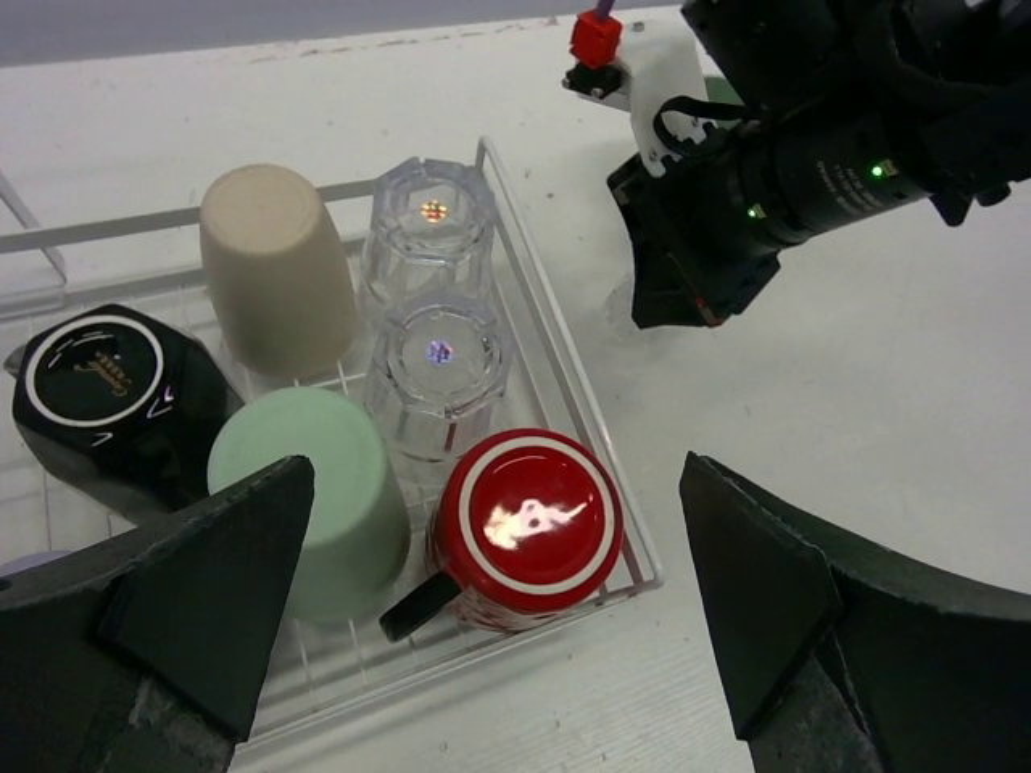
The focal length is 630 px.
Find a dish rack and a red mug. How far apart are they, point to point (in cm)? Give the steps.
Dish rack: at (331, 672), depth ≈ 34.7 cm
Red mug: at (524, 535), depth ≈ 26.7 cm
Offset across the image ≈ 14.4 cm
Depth offset = 34.7 - 26.7 = 8.0 cm
Distance = √(offset across the image² + depth offset²) = √(14.4² + 8.0²) = 16.5 cm
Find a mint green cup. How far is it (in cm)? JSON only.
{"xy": [360, 530], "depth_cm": 21.8}
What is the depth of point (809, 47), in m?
0.223
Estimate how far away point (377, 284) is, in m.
0.342
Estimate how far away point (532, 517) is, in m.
0.271
